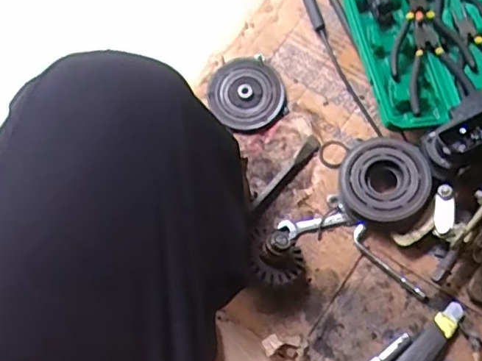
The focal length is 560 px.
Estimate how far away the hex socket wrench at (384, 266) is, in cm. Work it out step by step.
Opposite edges: (355, 226), (424, 302)
True size parallel to the image plane ≈ 12.6 cm
Apparent size = sqrt((424 - 355)^2 + (302 - 226)^2) = 103 px
Depth = focal length * true size / apparent size = 560 * 12.6 / 103 = 68.5 cm
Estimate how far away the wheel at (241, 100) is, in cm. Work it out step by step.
Opposite edges: (206, 95), (286, 95)
True size parallel to the image plane ≈ 10.6 cm
Apparent size = 286 - 206 = 80 px
Depth = focal length * true size / apparent size = 560 * 10.6 / 80 = 74.2 cm
